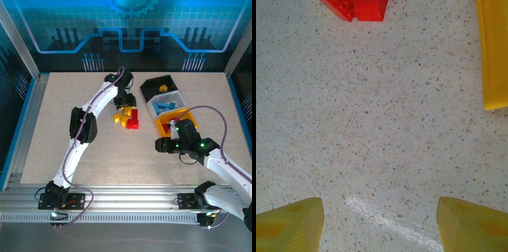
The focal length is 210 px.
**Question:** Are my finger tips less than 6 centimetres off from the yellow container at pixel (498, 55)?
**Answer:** no

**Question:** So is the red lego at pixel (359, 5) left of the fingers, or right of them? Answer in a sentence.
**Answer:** For the red lego at pixel (359, 5), it's left.

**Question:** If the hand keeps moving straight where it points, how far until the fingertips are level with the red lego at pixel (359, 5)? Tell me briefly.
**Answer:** 19.0 centimetres more.

